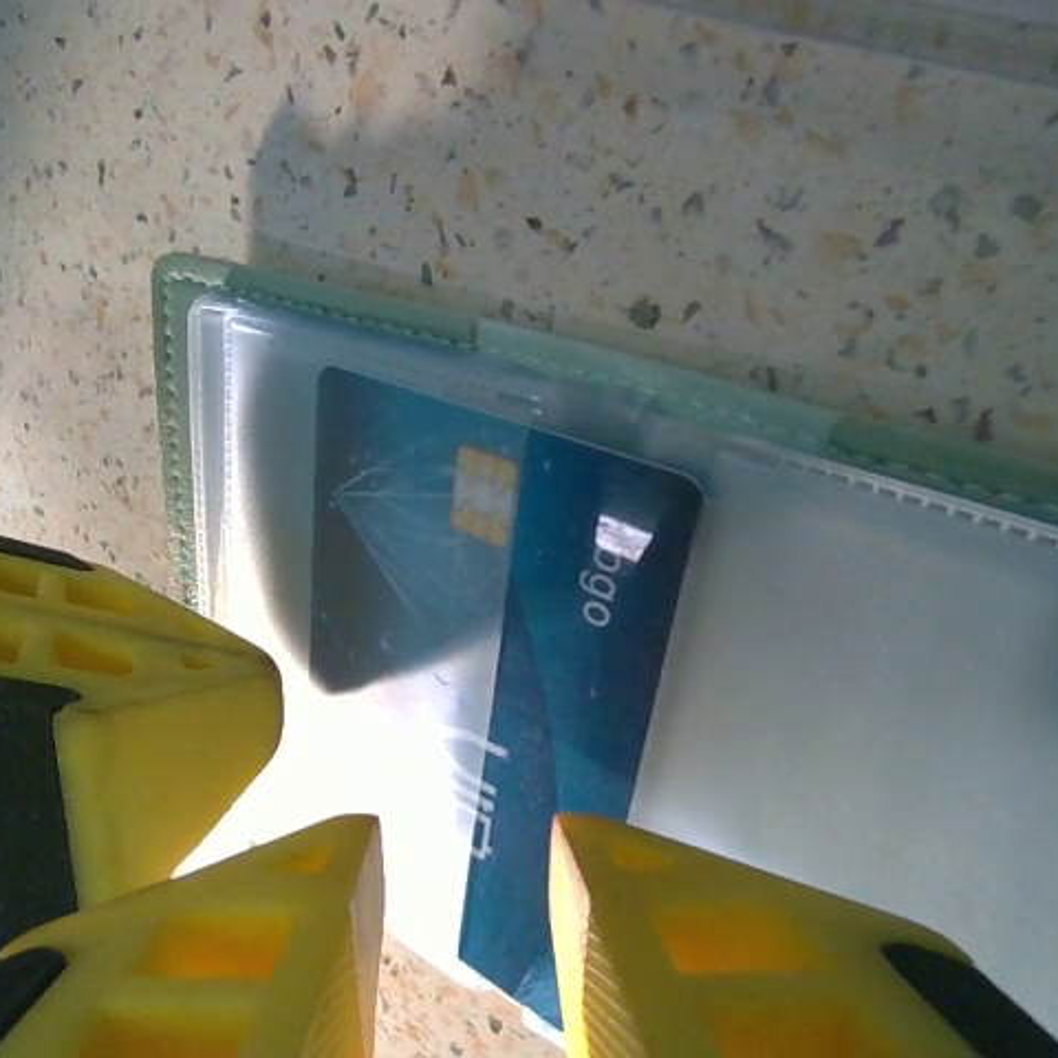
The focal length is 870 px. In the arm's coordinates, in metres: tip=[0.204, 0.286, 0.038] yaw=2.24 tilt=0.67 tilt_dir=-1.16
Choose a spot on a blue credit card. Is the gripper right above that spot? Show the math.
Blue credit card: pixel (461, 523)
Going straight down, the gripper lands at: (565, 772)
Gap right in the picture ≈ -0.014 m
Gap up in the picture ≈ 0.030 m
Picture right, in the arm's axes = (cos(yaw), sin(yaw)) = (cos(2.24), sin(2.24)) = (-0.620, 0.784)
Picture up, in the arm's axes = (-sin(yaw), cos(yaw)) = (-0.784, -0.620)
Move = gap right * picture right + gap up * picture up = -0.014 * (-0.620, 0.784) + 0.030 * (-0.784, -0.620) = (-0.015, -0.030) m
Target = tip + move = (0.204, 0.286) + (-0.015, -0.030) = (0.189, 0.256) m
Length of the move = sqrt((-0.015)^2 + (-0.030)^2) = 0.034 m
Lined up (within 0.02 m)? 0.034 >= 0.02, so no
